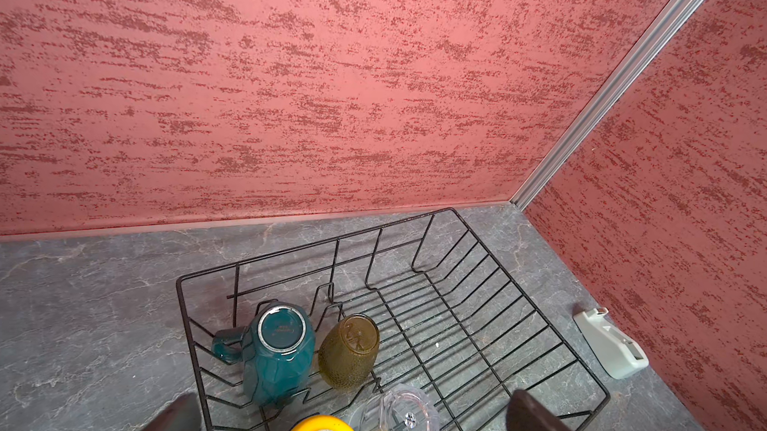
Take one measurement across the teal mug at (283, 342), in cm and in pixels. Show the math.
Physical span: about 8.2 cm
Edges: (244, 372), (310, 323)
Span in pixels = sqrt((310 - 244)^2 + (372 - 323)^2) = 82 px
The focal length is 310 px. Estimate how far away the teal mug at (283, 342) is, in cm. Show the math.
Depth = focal length * physical span / span in pixels = 310 * 8.2 / 82 = 31.0 cm
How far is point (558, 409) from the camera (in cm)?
50.2
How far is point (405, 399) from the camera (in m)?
0.326
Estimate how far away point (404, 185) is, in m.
0.683
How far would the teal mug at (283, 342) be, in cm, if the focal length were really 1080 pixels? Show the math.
Depth = focal length * physical span / span in pixels = 1080 * 8.2 / 82 = 108.0 cm
